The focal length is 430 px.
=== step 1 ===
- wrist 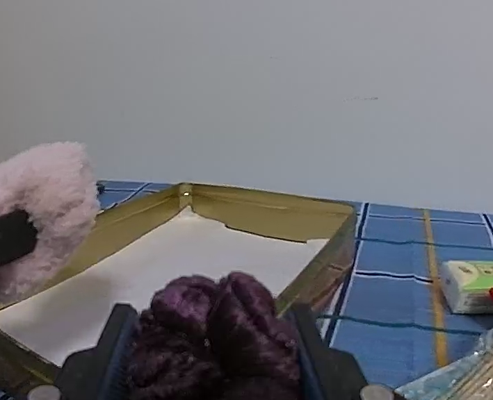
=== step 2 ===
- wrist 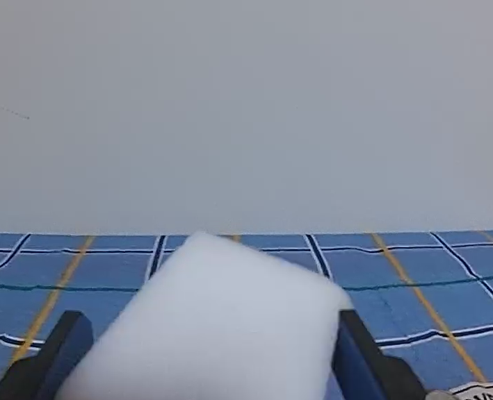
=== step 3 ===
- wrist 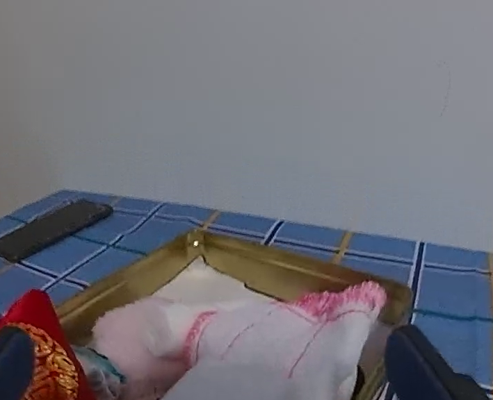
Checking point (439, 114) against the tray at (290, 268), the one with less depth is the tray at (290, 268).
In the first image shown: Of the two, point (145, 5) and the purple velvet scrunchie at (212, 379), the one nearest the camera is the purple velvet scrunchie at (212, 379).
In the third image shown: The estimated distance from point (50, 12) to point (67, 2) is 40 millimeters.
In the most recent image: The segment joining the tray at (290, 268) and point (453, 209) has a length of 194 millimeters.
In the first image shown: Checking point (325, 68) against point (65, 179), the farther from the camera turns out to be point (325, 68).
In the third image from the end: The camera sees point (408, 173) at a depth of 446 millimeters.
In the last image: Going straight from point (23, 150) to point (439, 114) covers 635 millimeters.
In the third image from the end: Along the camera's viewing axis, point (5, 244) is 151 millimeters out.
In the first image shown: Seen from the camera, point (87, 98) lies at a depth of 571 millimeters.
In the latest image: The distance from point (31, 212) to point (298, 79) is 383 millimeters.
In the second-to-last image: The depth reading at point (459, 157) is 442 millimeters.
